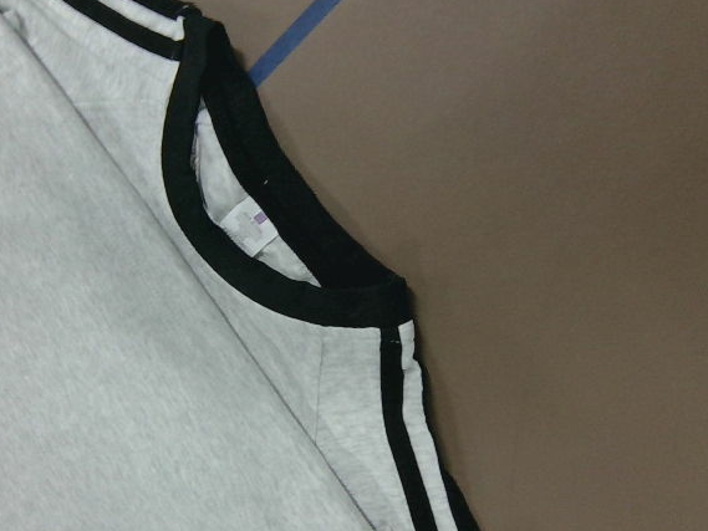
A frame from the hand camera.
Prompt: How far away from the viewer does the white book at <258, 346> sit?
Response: Not found

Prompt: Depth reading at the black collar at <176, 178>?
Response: 30.9 centimetres

